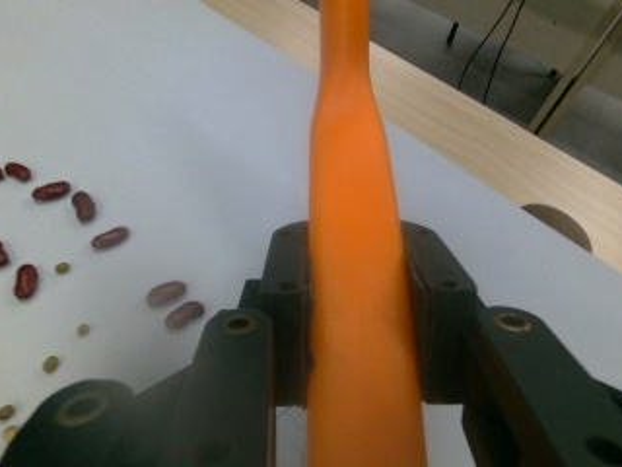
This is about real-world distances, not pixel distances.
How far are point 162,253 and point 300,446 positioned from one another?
100 mm

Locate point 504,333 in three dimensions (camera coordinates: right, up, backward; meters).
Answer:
(0.030, -0.016, -0.066)

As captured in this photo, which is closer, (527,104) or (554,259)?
(554,259)

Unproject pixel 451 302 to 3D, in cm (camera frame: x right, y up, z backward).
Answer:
(2.4, -1.2, -7.3)

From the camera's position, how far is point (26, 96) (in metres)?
0.239

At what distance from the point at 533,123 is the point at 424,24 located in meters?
0.685

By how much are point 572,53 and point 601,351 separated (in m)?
1.198

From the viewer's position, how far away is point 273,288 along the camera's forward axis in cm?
7.7

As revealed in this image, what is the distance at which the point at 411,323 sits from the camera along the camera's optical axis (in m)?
0.080

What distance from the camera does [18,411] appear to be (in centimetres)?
14.7

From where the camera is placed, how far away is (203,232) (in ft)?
0.657

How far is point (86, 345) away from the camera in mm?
163

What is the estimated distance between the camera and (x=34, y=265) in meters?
0.180

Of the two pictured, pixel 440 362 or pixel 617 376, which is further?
pixel 617 376

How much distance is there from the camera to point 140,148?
22.6 centimetres

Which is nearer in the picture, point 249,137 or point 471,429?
point 471,429

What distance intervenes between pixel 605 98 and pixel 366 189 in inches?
74.10
